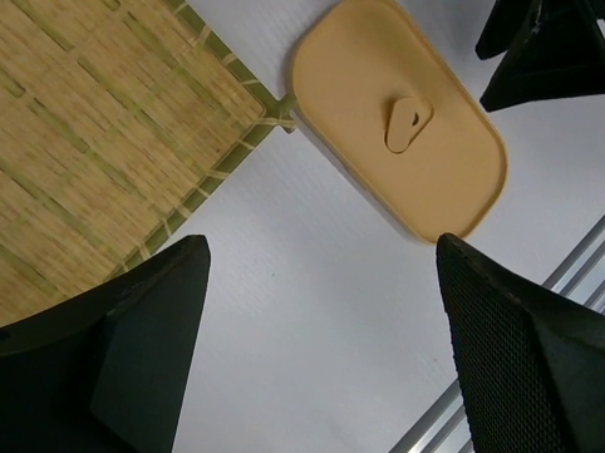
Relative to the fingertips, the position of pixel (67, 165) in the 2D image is higher.
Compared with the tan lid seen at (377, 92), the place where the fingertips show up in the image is lower.
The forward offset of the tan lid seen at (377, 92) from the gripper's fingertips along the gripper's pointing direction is 7 inches.
